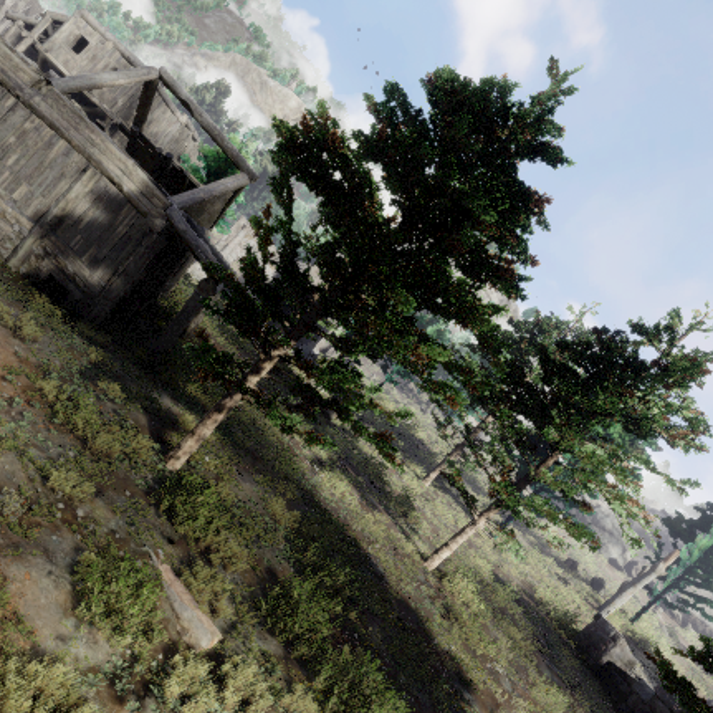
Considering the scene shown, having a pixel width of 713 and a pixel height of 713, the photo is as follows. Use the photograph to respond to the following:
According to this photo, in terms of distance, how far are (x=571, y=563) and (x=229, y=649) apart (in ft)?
102

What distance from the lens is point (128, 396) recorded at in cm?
1199

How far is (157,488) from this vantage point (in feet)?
32.4

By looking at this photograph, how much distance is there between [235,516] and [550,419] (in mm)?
10676

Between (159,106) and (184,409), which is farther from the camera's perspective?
(159,106)

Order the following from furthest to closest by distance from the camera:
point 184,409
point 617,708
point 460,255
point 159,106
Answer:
point 159,106, point 617,708, point 184,409, point 460,255

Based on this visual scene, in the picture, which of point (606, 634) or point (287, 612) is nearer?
point (287, 612)

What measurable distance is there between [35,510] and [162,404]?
247 inches

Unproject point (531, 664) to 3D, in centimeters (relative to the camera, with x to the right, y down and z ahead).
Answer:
(517, 920, 1644)

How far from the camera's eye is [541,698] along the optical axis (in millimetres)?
15054

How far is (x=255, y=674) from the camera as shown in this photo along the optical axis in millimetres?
7585

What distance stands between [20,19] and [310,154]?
3328 cm

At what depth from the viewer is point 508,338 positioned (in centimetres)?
2595

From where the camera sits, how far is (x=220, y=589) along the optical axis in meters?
8.66

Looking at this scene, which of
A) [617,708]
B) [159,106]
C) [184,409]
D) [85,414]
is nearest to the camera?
[85,414]

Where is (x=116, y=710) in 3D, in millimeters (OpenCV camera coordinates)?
(-2763, 4047, 5904)

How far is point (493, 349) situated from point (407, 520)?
11341mm

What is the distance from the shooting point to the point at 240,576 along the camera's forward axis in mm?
9609

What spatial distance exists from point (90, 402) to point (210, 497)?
10.5ft

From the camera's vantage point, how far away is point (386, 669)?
34.6 ft

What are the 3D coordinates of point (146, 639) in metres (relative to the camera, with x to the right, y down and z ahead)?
(-2.84, 3.79, 6.94)

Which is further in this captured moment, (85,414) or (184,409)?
(184,409)

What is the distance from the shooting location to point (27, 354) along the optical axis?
33.3 ft
